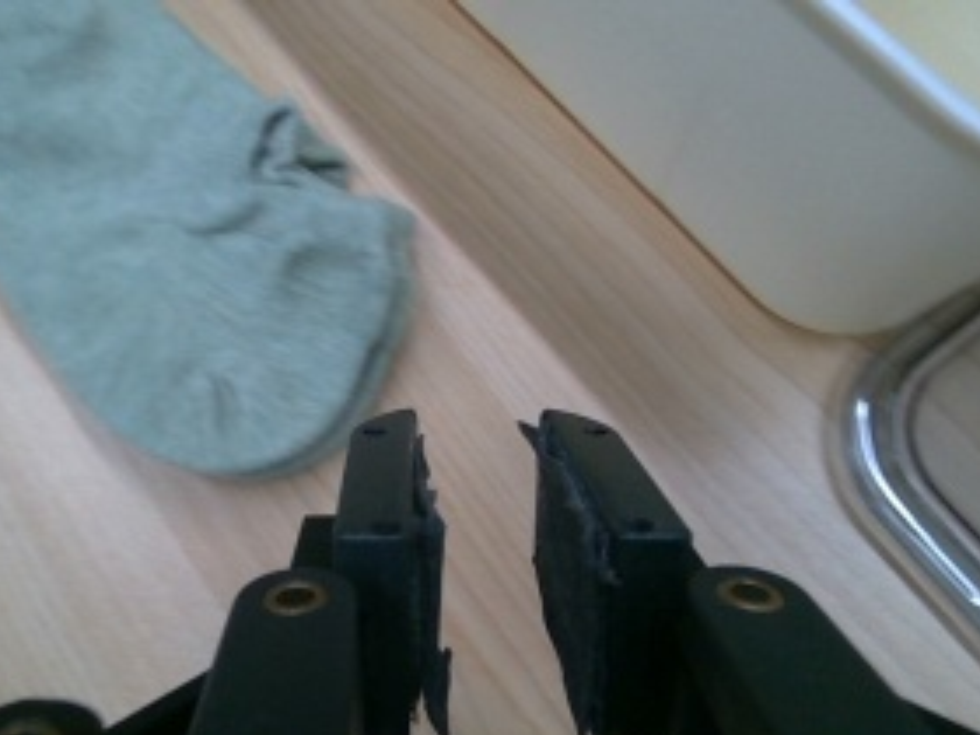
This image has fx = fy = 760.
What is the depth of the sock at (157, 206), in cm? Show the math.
Actual size ≈ 8.2 cm
Edges: (33, 341), (261, 94)
Size in pixels = √((261 - 33)² + (341 - 94)²) = 336 px
Distance from the camera = focal length · actual size / size in pixels = 760 · 8.2 / 336 = 18.5 cm
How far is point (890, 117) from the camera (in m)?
0.11
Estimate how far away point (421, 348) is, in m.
0.18
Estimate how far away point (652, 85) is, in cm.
15.0
